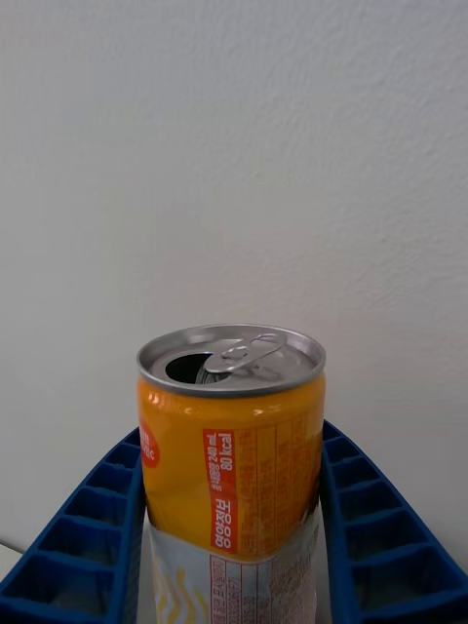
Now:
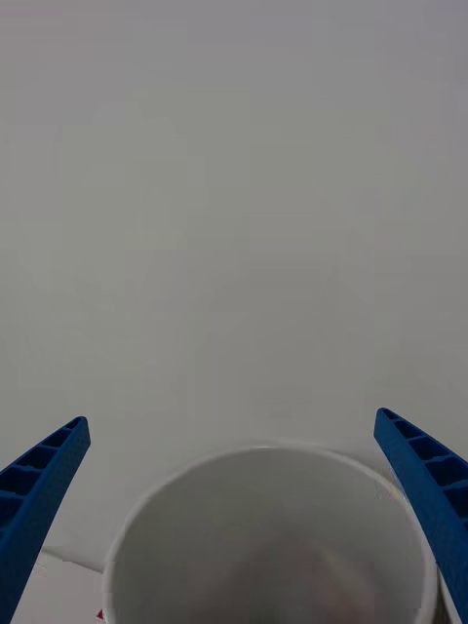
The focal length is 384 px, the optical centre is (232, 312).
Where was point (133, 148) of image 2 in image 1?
out of view
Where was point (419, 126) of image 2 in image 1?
out of view
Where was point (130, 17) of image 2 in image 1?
out of view
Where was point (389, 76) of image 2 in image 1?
out of view
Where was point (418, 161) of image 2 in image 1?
out of view
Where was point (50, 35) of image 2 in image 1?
out of view
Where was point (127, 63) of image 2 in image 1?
out of view
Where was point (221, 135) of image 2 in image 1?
out of view
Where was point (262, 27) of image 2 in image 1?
out of view
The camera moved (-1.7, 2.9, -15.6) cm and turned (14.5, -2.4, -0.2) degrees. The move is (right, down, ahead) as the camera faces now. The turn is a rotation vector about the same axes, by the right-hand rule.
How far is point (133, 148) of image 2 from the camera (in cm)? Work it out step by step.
In image 1: out of view, so can't triangulate
Estimated depth ≈ 33.8 cm
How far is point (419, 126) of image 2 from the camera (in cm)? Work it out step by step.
In image 1: out of view, so can't triangulate
Estimated depth ≈ 25.6 cm
